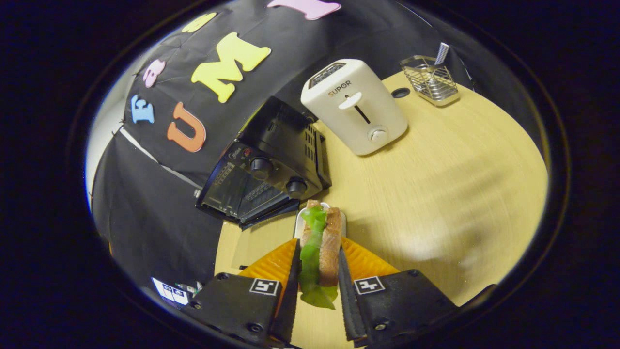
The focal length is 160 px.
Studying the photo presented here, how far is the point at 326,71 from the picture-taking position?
0.24 m

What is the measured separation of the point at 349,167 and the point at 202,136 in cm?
86.6

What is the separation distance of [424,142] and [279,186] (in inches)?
10.23

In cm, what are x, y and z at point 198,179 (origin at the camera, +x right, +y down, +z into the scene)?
(-91.0, 1.0, 101.3)

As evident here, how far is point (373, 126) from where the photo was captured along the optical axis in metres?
0.21

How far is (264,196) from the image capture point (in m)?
0.39

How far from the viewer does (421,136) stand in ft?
0.66

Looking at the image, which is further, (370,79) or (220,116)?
(220,116)

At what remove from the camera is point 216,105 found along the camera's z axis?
570 mm

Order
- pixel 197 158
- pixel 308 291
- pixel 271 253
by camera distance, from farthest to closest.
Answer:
pixel 197 158 > pixel 271 253 > pixel 308 291

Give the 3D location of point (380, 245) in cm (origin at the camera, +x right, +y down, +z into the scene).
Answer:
(8.7, 9.7, 16.7)

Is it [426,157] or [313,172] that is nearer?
[426,157]

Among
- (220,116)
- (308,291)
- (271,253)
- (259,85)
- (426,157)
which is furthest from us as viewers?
(220,116)

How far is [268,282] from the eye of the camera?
0.210 feet

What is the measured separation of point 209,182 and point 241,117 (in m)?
0.48

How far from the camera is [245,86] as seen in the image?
0.50 meters

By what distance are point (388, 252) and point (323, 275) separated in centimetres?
10.5

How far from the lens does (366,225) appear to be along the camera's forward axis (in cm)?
20.0

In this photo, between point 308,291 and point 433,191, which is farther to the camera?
point 433,191

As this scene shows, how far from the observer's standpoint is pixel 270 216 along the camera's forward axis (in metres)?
0.36

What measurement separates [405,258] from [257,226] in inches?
16.12

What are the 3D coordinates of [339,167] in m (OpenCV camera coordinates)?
(0.057, -0.023, 0.313)

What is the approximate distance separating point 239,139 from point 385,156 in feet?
0.75
